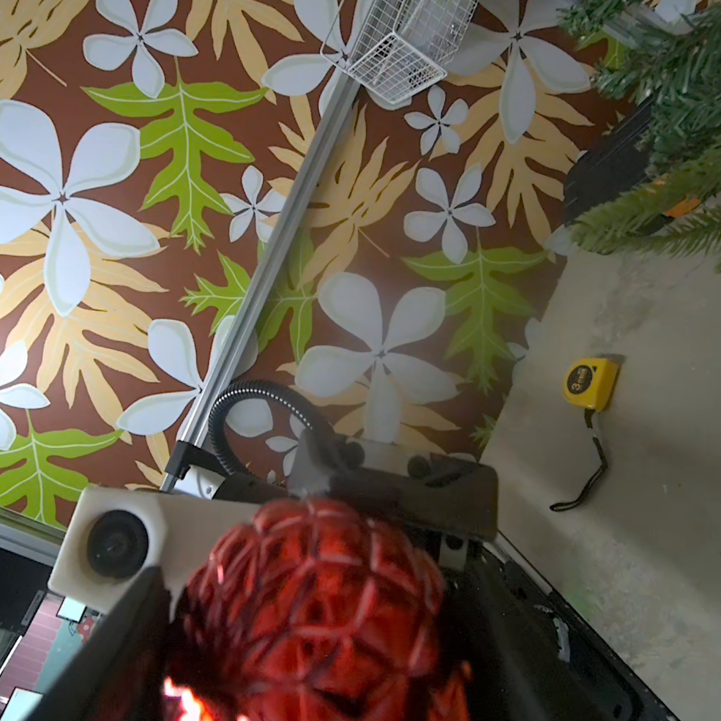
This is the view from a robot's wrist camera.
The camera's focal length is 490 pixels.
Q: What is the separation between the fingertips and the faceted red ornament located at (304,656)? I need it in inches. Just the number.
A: 0.6
